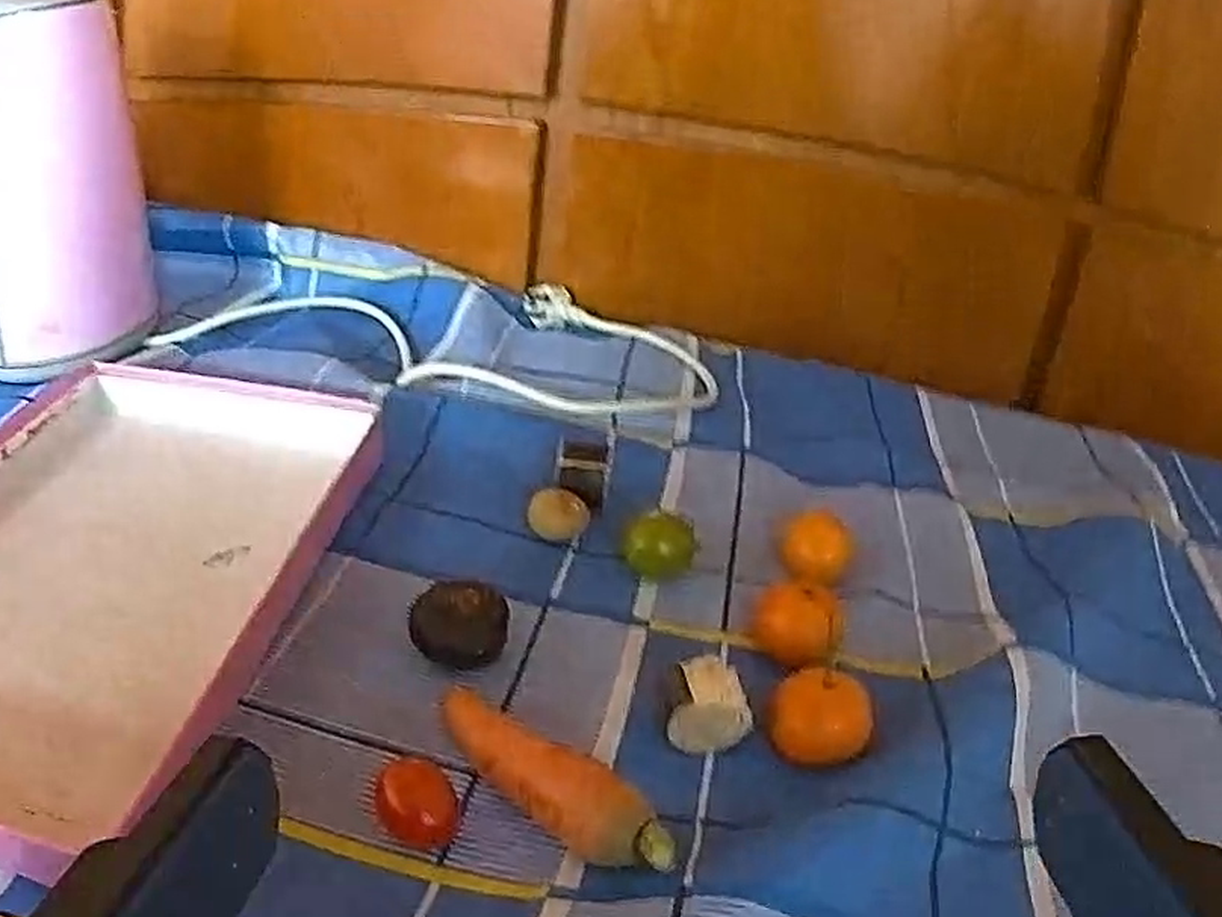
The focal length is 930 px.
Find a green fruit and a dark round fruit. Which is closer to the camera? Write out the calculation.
Green fruit: at (657, 543), depth ≈ 42.1 cm
Dark round fruit: at (460, 625), depth ≈ 35.1 cm
Comparison: 35.1 < 42.1
Answer: dark round fruit
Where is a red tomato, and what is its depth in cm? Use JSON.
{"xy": [416, 801], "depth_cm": 26.7}
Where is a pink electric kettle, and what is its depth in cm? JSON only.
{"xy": [31, 189], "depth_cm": 44.1}
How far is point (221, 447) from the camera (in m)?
0.455
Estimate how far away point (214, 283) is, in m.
0.641
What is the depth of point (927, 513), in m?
0.511
